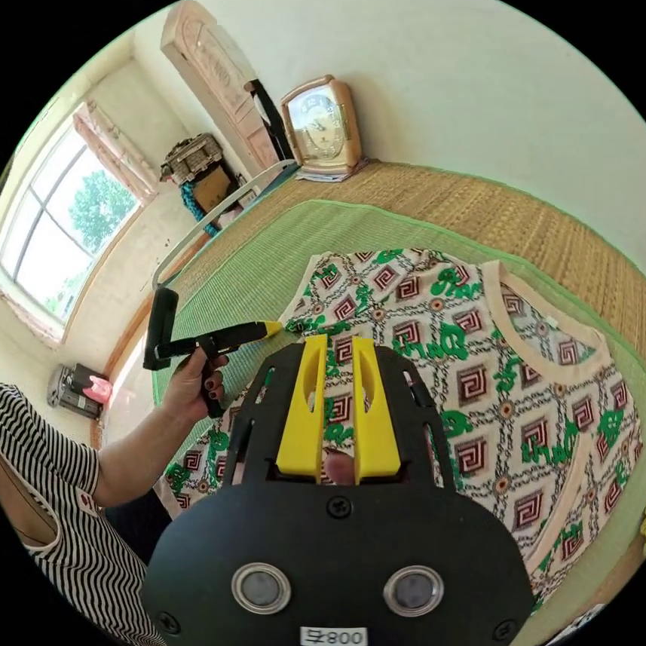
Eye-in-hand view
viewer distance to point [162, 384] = 43.5 cm.
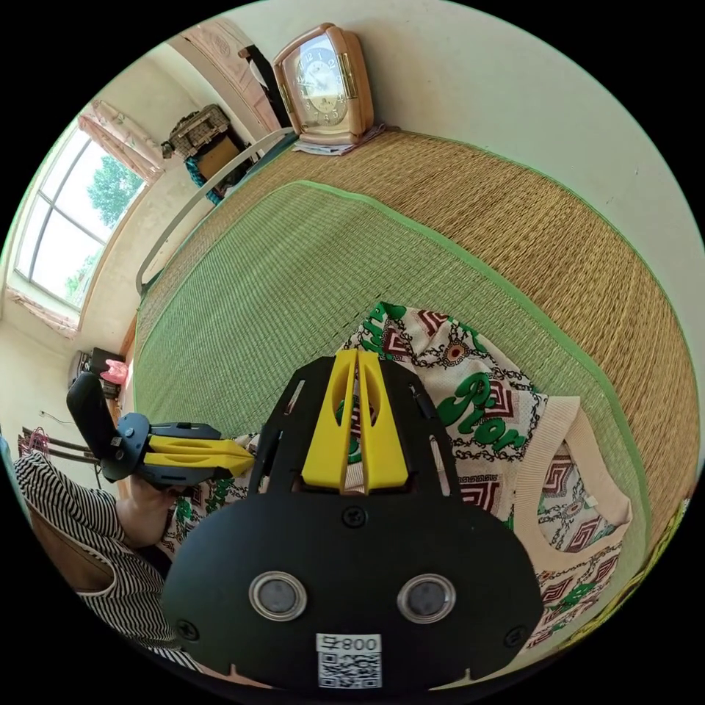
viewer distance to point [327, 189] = 27.4 cm.
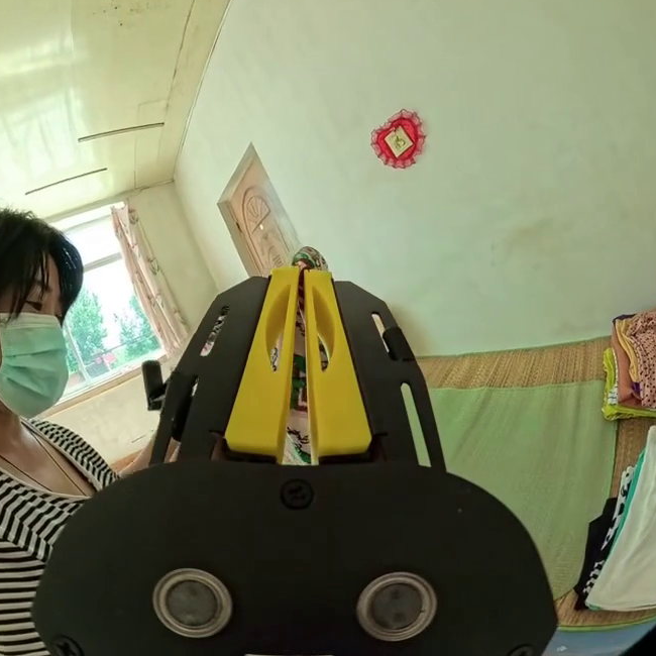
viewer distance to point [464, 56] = 63.9 cm.
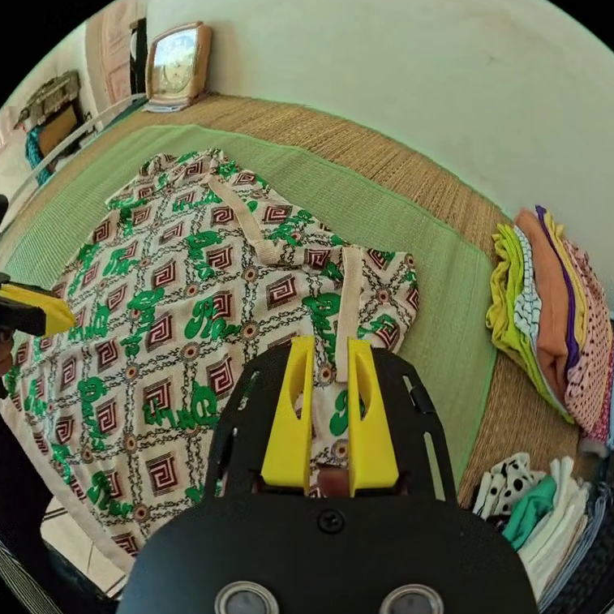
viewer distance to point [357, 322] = 25.3 cm.
